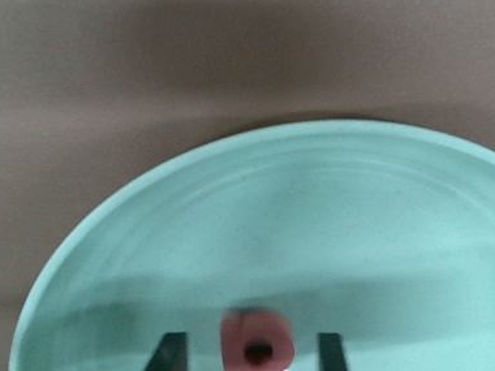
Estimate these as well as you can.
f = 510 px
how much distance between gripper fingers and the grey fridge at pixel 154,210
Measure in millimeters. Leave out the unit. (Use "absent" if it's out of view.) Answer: absent
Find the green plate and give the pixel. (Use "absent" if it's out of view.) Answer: 123,241
